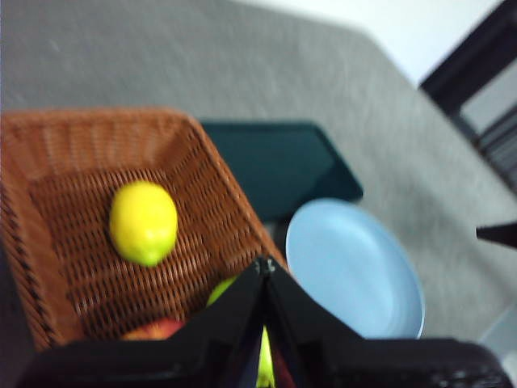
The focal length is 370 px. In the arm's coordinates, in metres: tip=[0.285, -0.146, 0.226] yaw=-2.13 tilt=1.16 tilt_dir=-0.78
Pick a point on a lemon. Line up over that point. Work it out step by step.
Lemon: at (144, 222)
Spot straight below the gripper: below the image
Error right in the image ≈ -0.034 m
Error up in the image ≈ 0.117 m
Image right, in the arm's axes = (cos(yaw), sin(yaw)) = (cos(-2.13), sin(-2.13)) = (-0.531, -0.848)
Image up, in the arm's axes = (-sin(yaw), cos(yaw)) = (0.848, -0.531)
Move = error right * image right + error up * image up = -0.034 * (-0.531, -0.848) + 0.117 * (0.848, -0.531) = (0.117, -0.033) m
Target = tip + move = (0.285, -0.146) + (0.117, -0.033) = (0.402, -0.179) m
Distance to move = sqrt(0.117^2 + (-0.033)^2) = 0.122 m
Lined up before the move (within 0.02 m)? 0.122 >= 0.02, so no
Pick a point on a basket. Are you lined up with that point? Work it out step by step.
Basket: at (48, 154)
Spot straight below the gripper: below the image
Error right in the image ≈ -0.127 m
Error up in the image ≈ 0.180 m
Image right, in the arm's axes = (cos(yaw), sin(yaw)) = (cos(-2.13), sin(-2.13)) = (-0.531, -0.848)
Image up, in the arm's axes = (-sin(yaw), cos(yaw)) = (0.848, -0.531)
Move = error right * image right + error up * image up = -0.127 * (-0.531, -0.848) + 0.180 * (0.848, -0.531) = (0.220, 0.012) m
Target = tip + move = (0.285, -0.146) + (0.220, 0.012) = (0.505, -0.134) m
Distance to move = sqrt(0.220^2 + 0.012^2) = 0.220 m
Lined up (within 0.02 m)? 0.220 >= 0.02, so no
